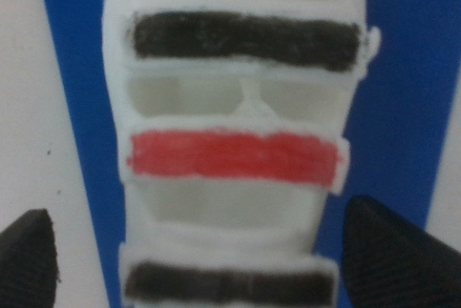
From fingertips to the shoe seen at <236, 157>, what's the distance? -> 1.6 in from the fingertips.
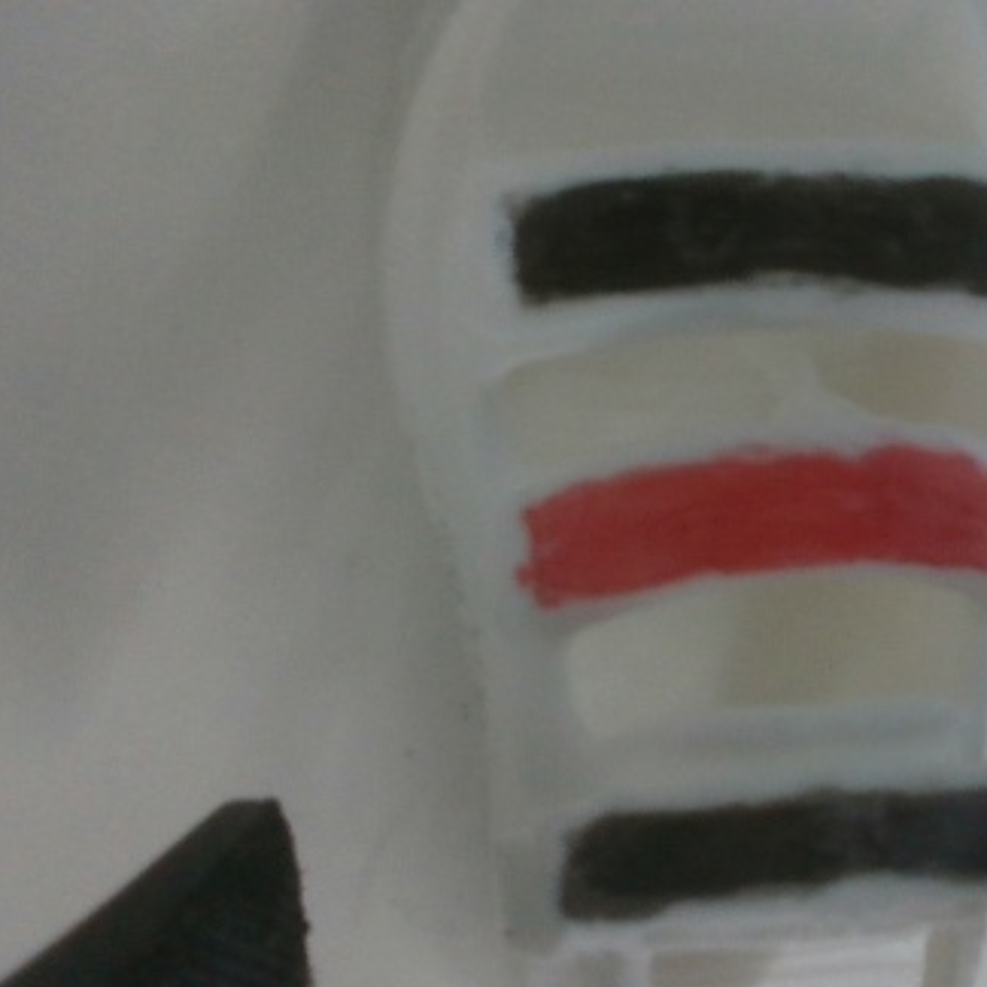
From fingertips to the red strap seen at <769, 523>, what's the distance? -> 1.4 in from the fingertips.
